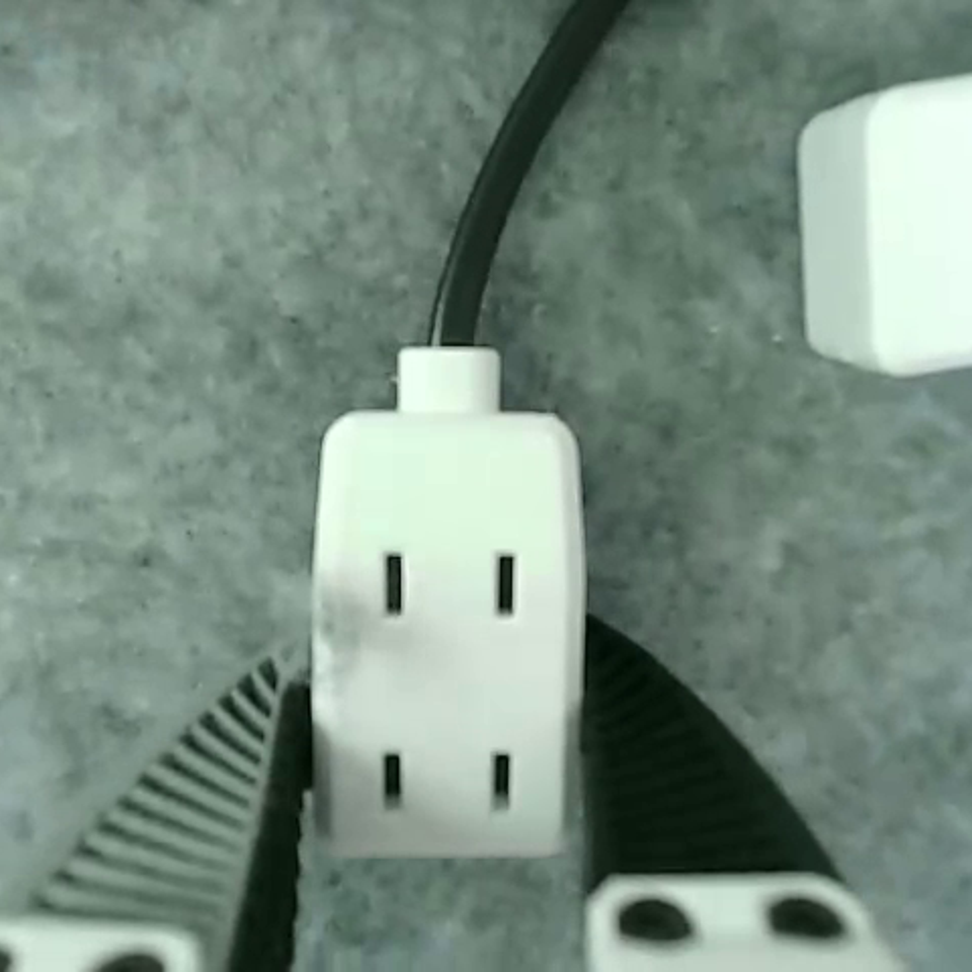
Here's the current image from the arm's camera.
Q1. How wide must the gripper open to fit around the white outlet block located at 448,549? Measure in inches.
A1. 1.1 in.

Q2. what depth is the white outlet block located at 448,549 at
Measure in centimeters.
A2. 9.6 cm.

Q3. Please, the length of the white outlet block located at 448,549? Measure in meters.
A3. 0.055 m.

